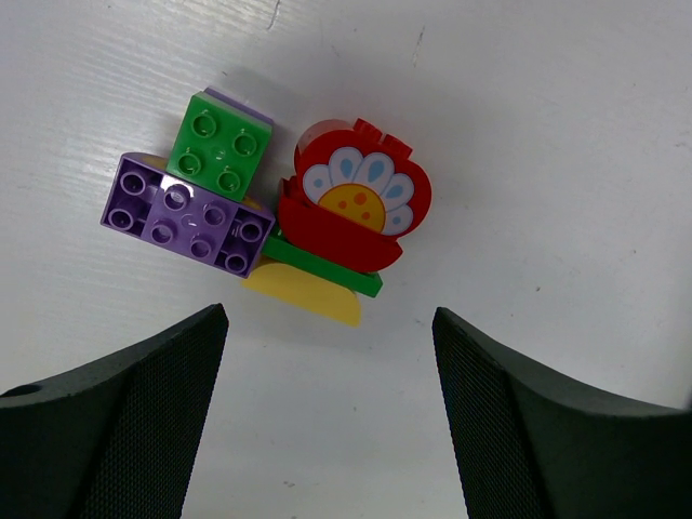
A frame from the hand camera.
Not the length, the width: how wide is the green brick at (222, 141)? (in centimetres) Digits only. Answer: 3.1
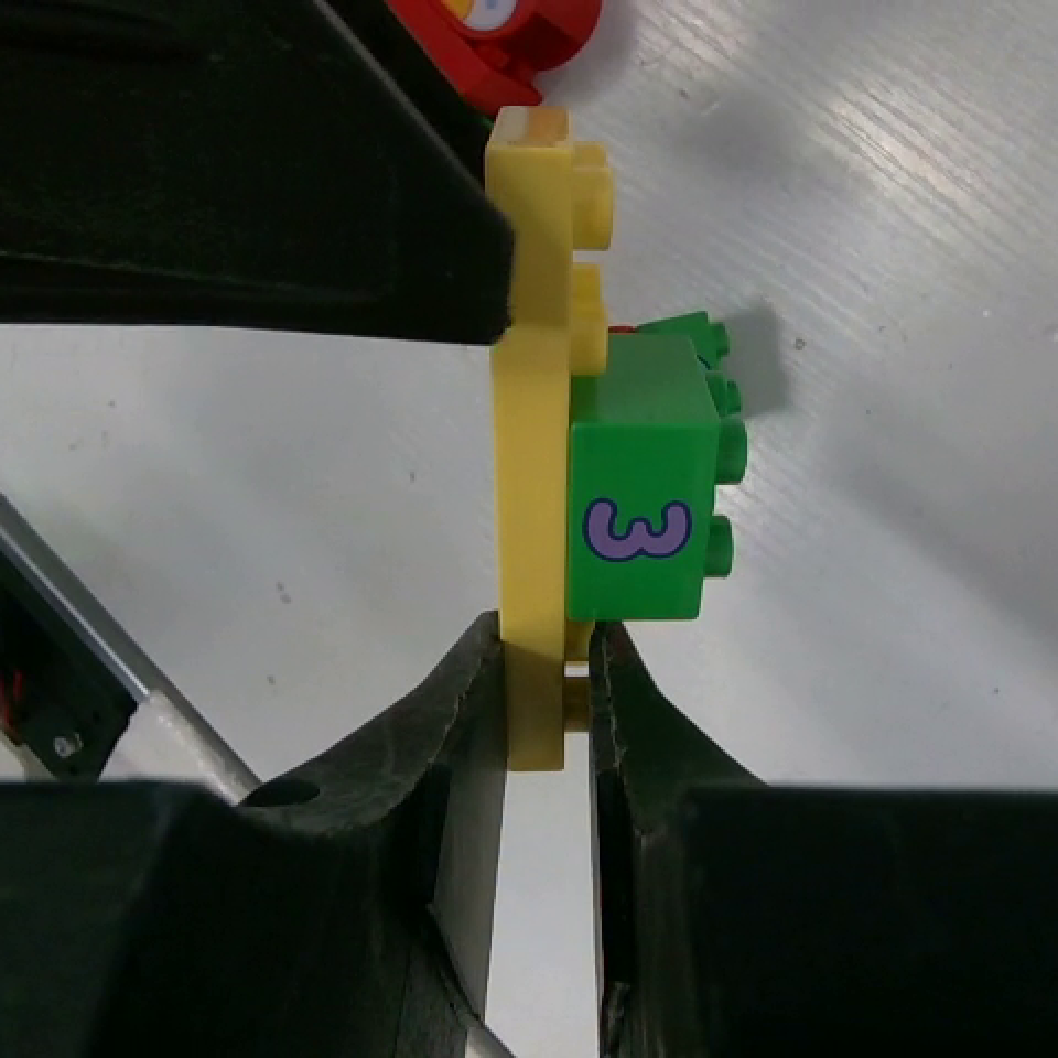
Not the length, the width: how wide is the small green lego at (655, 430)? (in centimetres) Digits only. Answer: 2.3
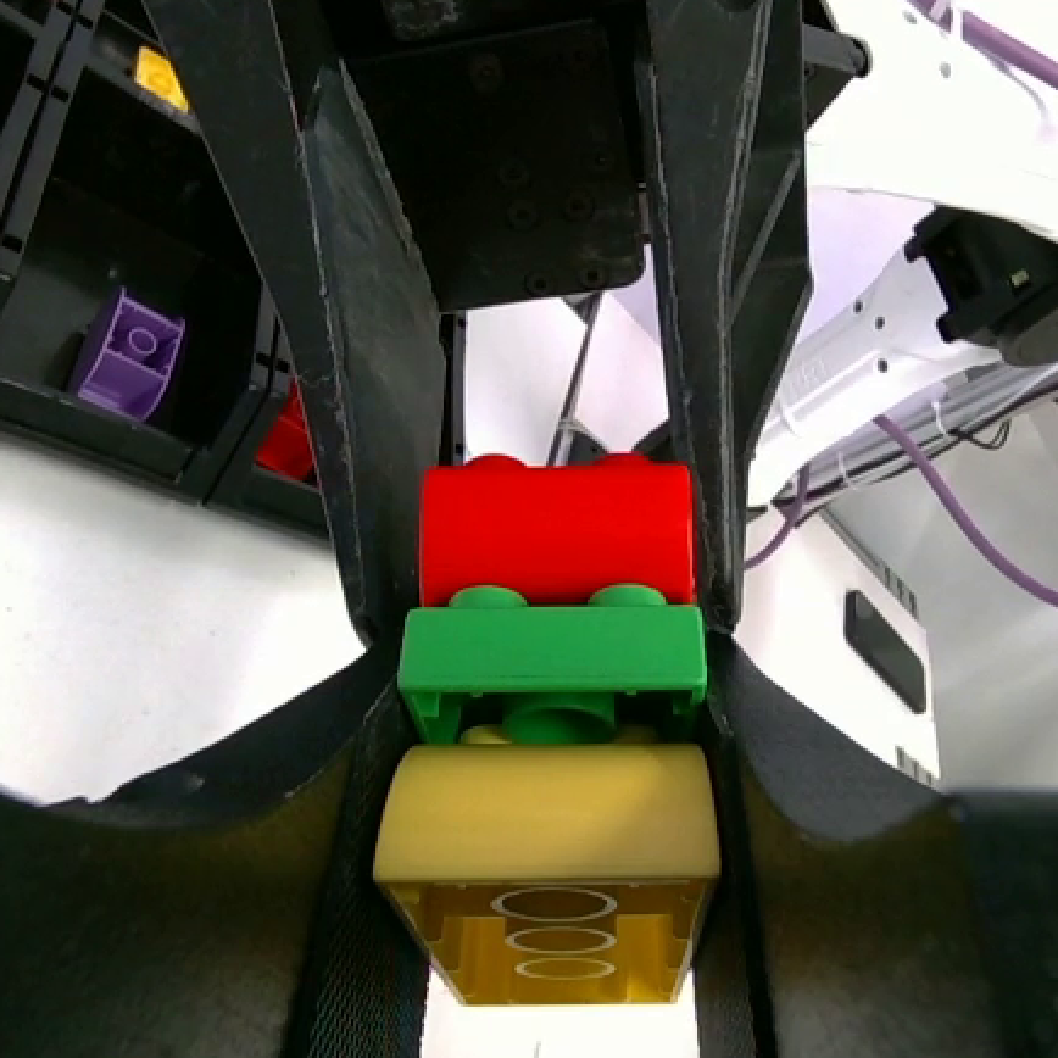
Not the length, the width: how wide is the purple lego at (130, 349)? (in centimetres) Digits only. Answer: 4.2
